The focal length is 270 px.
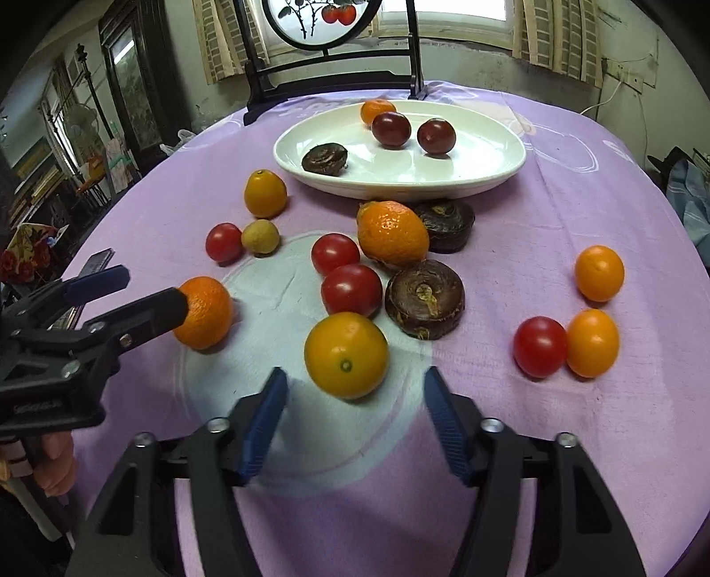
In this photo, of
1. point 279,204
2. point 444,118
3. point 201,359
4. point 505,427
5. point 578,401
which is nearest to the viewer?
point 505,427

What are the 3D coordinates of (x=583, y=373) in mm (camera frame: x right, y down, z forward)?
(117, 37, 102)

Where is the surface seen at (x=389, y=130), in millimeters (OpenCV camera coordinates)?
(35, -179, 243)

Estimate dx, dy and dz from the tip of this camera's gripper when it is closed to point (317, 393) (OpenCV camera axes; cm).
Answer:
(-2.1, 0.9, 0.1)

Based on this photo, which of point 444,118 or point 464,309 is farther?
point 444,118

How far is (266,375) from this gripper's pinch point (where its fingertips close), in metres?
0.051

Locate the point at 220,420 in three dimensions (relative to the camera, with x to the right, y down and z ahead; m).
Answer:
(-0.043, 0.038, 0.073)

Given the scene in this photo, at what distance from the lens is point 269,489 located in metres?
0.103

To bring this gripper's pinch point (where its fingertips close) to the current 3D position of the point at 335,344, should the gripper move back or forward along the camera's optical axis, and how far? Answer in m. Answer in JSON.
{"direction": "back", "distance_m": 0.026}

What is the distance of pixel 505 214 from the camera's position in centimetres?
19.0

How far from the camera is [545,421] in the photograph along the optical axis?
0.102m

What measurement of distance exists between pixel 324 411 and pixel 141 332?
0.090m

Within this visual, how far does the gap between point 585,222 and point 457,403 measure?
0.217 m

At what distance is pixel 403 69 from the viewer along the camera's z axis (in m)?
0.771

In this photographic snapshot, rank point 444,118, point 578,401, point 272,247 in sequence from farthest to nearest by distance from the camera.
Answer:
point 444,118 → point 272,247 → point 578,401

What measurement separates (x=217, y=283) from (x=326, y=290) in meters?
0.068

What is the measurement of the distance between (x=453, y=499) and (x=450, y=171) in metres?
0.249

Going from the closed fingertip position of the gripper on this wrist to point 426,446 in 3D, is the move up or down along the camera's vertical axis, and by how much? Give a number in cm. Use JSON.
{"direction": "down", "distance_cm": 2.8}

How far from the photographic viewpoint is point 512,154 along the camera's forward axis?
20.6cm

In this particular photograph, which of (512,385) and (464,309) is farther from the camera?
(464,309)

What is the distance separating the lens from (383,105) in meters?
0.276

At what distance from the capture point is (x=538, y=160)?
0.227 meters

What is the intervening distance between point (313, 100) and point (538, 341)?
57.0 cm

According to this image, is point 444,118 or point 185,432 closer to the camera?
point 185,432

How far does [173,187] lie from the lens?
1.029ft

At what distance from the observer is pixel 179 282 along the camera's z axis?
194 millimetres

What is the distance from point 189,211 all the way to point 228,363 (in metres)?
0.215
